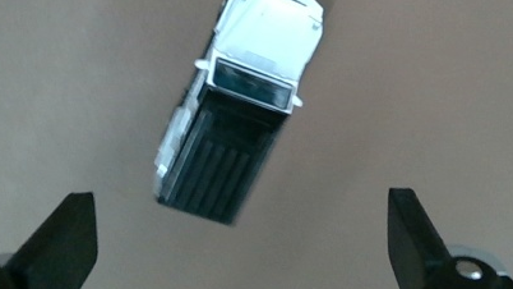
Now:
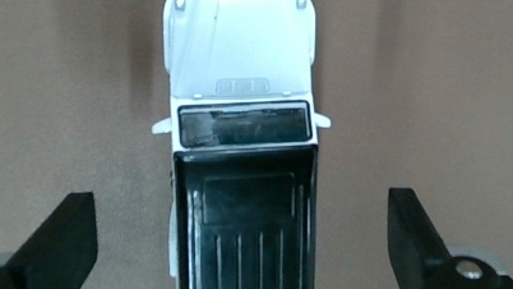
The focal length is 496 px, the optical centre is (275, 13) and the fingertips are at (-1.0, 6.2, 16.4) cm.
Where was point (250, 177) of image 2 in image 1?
[243, 117]
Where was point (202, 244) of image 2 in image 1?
[198, 141]
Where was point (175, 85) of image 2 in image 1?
[220, 42]
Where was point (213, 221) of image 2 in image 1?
[211, 132]
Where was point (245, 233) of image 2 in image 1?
[226, 146]
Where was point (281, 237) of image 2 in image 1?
[245, 156]
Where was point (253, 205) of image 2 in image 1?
[237, 132]
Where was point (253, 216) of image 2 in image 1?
[235, 139]
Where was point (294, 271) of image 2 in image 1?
[245, 179]
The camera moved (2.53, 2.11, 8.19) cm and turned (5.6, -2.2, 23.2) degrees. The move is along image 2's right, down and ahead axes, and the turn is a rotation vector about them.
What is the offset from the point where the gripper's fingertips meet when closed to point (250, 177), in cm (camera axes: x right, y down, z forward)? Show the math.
In image 1: (243, 117)
Lens distortion: small
Without the rotation = (243, 117) rotated by (-5.6, 2.2, -23.2) degrees = (316, 168)
Parallax in x = 316 - 250 = 66 px
Pixels from centre = 316 - 275 = 41 px
Depth = (focal length × move right - pixels from centre × move ahead) / parallax = (496 × 2.53 - 41 × 8.19) / 66 = (1254.88 - 335.79) / 66 = 919.09 / 66 = 13.9 cm
Right of the camera = (x - centre x) × depth / focal length = (250 - 275) × 13.9 / 496 = -0.7 cm
Down from the camera = (y - centre y) × depth / focal length = (177 - 13) × 13.9 / 496 = 4.6 cm
From the fingertips = (right, down, depth) - fingertips = (-0.7, 4.6, 13.9) - (-1.0, 6.2, 16.4) = (0.3, -1.6, -2.5) cm
Between the fingers? no
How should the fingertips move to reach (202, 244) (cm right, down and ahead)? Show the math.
In image 1: (198, 141)
Lens distortion: small
Without the rotation = (198, 141) rotated by (-5.6, 2.2, -23.2) degrees = (283, 209)
Parallax in x = 283 - 202 = 81 px
Pixels from centre = 283 - 275 = 8 px
Depth = (focal length × move right - pixels from centre × move ahead) / parallax = (496 × 2.53 - 8 × 8.19) / 81 = (1254.88 - 65.52) / 81 = 1189.36 / 81 = 14.7 cm
Right of the camera = (x - centre x) × depth / focal length = (202 - 275) × 14.7 / 496 = -2.2 cm
Down from the camera = (y - centre y) × depth / focal length = (244 - 13) × 14.7 / 496 = 6.8 cm
From the fingertips = (right, down, depth) - fingertips = (-2.2, 6.8, 14.7) - (-1.0, 6.2, 16.4) = (-1.2, 0.6, -1.7) cm
Between the fingers? yes
